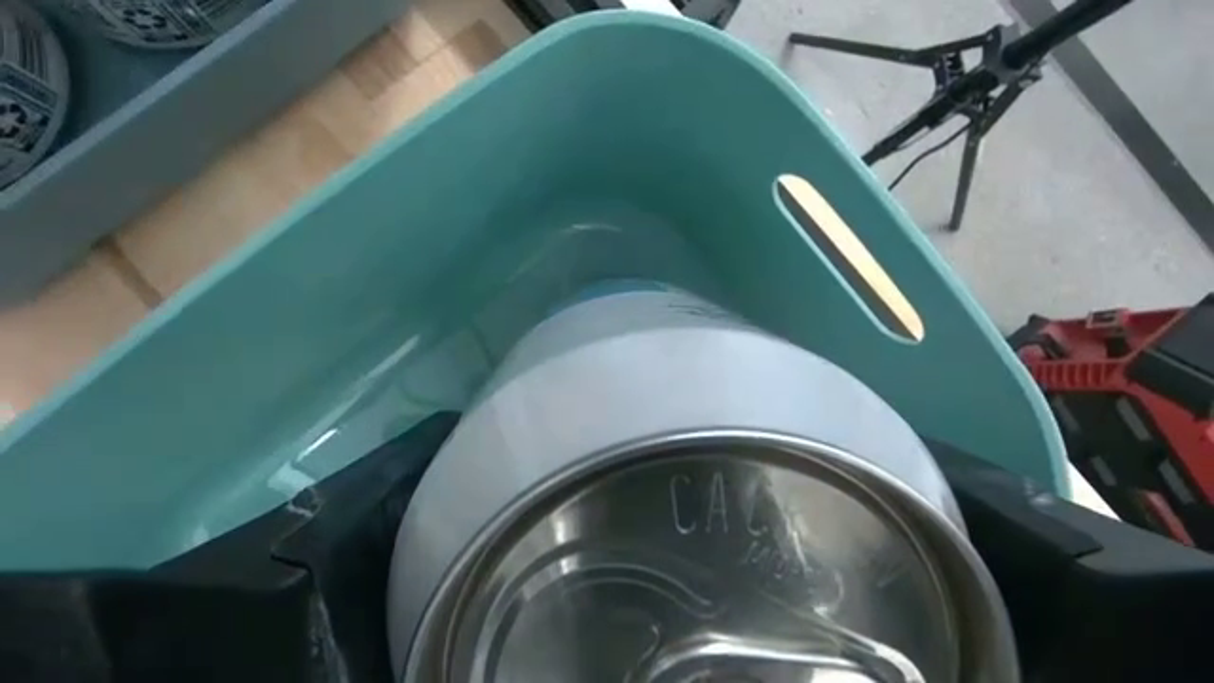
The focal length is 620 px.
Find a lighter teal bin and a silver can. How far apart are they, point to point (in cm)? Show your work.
Lighter teal bin: pixel (583, 173), depth: about 16.8 cm
Silver can: pixel (680, 522), depth: about 6.4 cm
Offset in the image plane: about 6.5 cm
Depth offset = 16.8 - 6.4 = 10.4 cm
Straight-line distance = sqrt(offset in the image plane^2 + depth offset^2) = sqrt(6.5^2 + 10.4^2) = 12.3 cm
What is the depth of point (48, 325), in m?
0.174
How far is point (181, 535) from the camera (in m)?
0.167
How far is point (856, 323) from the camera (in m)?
0.150
